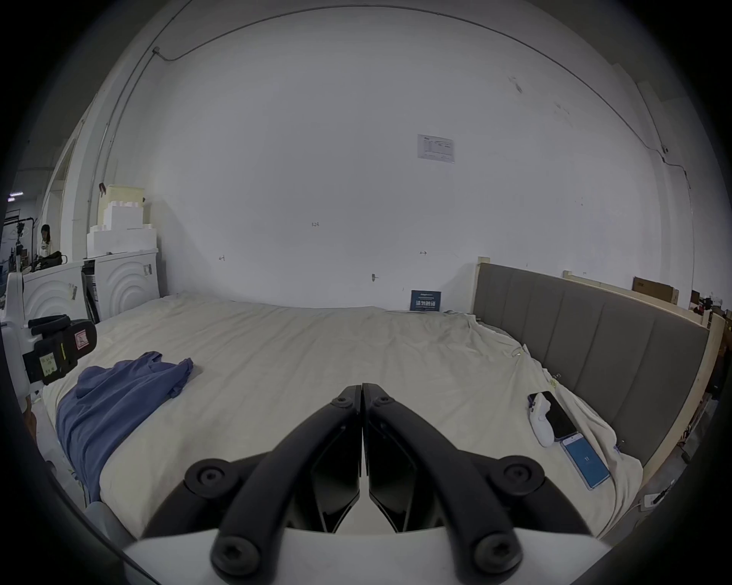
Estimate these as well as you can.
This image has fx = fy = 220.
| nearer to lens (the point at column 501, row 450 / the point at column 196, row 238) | The point at column 501, row 450 |
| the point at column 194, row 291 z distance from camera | 1.233m |
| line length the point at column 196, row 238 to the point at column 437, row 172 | 1.593m |
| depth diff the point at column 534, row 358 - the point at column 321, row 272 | -0.640m |
